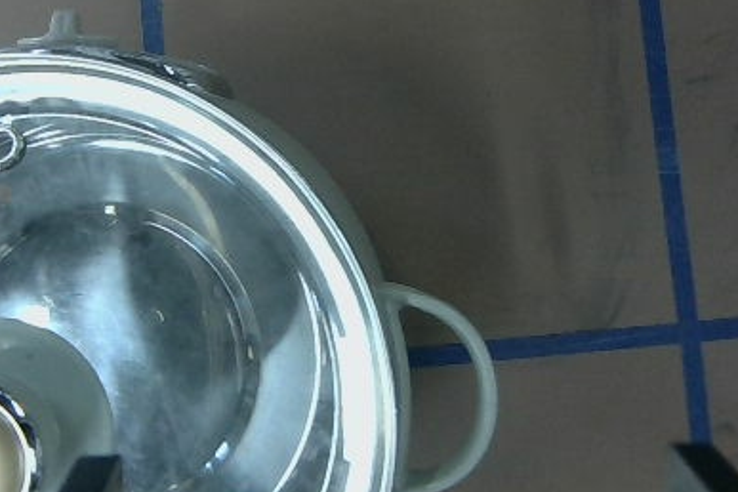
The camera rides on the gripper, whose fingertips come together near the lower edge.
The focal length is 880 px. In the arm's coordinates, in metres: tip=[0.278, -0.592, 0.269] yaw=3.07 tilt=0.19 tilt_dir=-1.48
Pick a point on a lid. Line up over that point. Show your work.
Lid: at (81, 199)
Where the gripper would land: (373, 361)
Error right in the picture ≈ -0.115 m
Error up in the picture ≈ 0.057 m
Picture right, in the arm's axes = (cos(yaw), sin(yaw)) = (cos(3.07), sin(3.07)) = (-0.997, 0.072)
Picture up, in the arm's axes = (-sin(yaw), cos(yaw)) = (-0.072, -0.997)
Move = error right × picture right + error up × picture up = -0.115 × (-0.997, 0.072) + 0.057 × (-0.072, -0.997) = (0.111, -0.065) m
Goal = tip + move = (0.278, -0.592) + (0.111, -0.065) = (0.389, -0.657) m
Distance to move = √(0.111² + (-0.065)²) = 0.129 m
Lined up already (within 0.02 m)? 0.129 ≥ 0.02, so no
